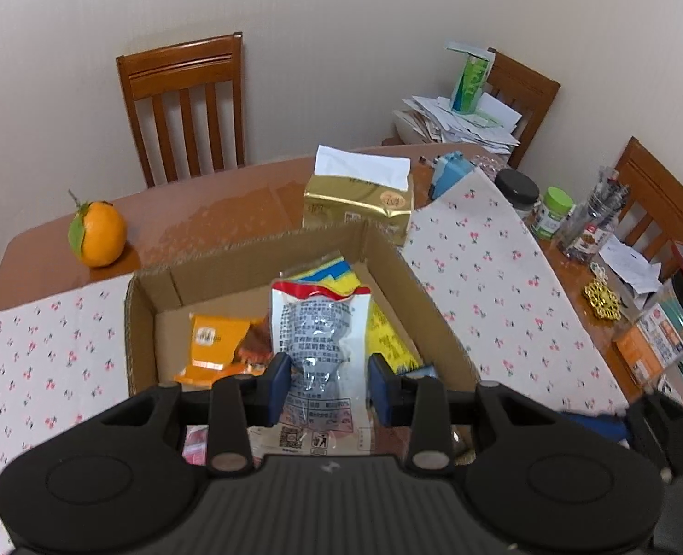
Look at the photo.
Camera-to-white snack pouch at <320, 338> range? -> 15.3 cm
distance camera the surface at <288, 217> -> 46.1 cm
how far away is the surface at <568, 187> from the camera in this shot -> 103.4 cm
